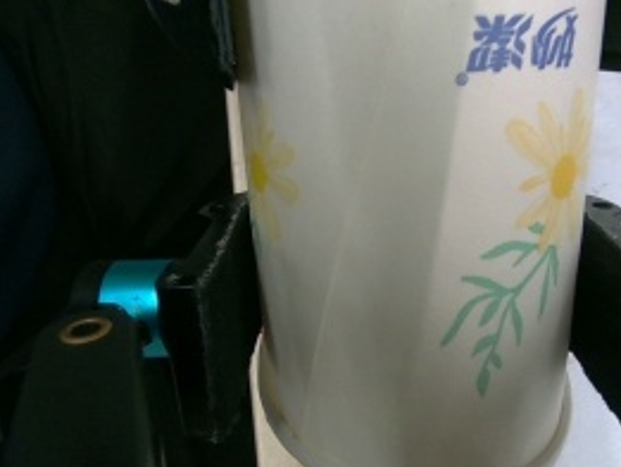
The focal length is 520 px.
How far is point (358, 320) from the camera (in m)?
0.082
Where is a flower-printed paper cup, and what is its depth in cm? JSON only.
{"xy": [417, 72], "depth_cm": 6.9}
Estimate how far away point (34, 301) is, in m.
0.295
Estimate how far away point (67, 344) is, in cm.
6.6
